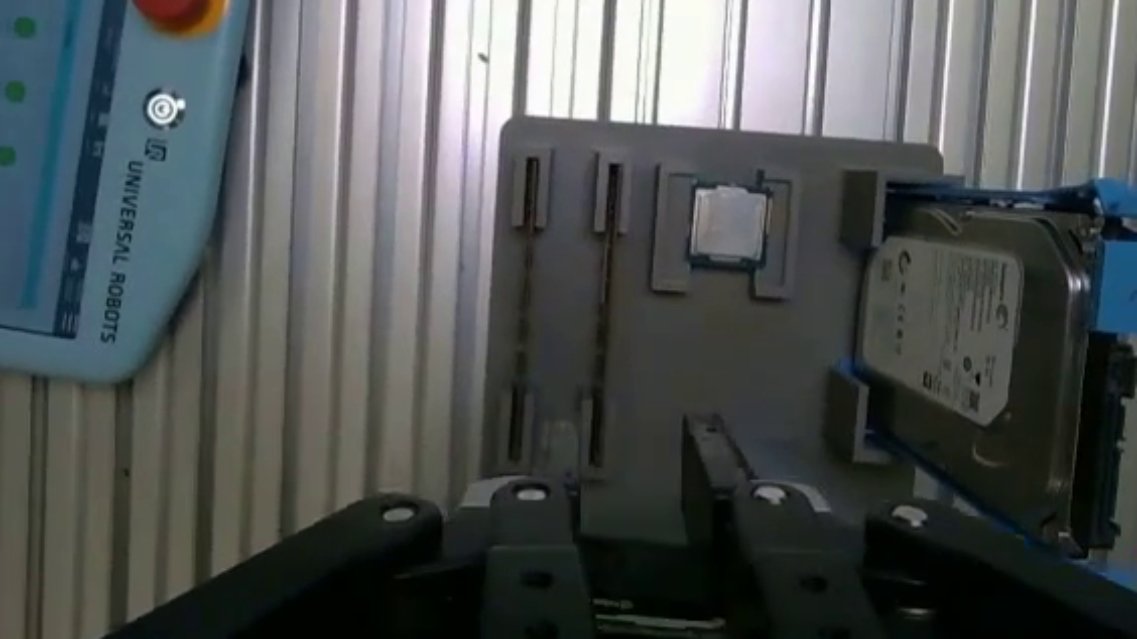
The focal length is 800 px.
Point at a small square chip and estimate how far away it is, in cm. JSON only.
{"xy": [728, 226], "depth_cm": 35.6}
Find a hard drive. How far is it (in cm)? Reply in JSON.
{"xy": [966, 329], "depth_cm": 27.8}
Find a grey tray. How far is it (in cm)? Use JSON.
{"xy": [734, 371], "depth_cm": 36.9}
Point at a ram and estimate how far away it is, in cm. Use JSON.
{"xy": [601, 337], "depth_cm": 36.3}
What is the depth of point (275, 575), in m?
0.09
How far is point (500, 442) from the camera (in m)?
0.35
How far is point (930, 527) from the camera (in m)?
0.11
